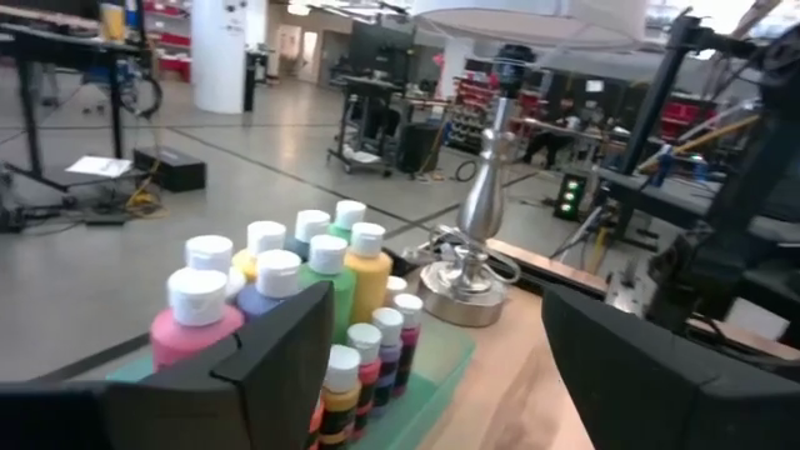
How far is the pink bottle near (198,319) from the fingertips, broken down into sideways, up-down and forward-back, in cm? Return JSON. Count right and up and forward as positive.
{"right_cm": -12.5, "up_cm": -6.8, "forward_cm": 9.6}
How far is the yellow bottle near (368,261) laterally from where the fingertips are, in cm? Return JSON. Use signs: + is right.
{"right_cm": -4.1}
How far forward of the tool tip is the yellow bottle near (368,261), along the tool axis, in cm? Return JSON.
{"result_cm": 22.0}
